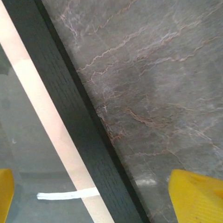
In the end effector's own frame, reaching the small white strip seen at (68, 195) takes a move of 0.8 inches to the left, 2.4 inches down and 1.5 inches forward.
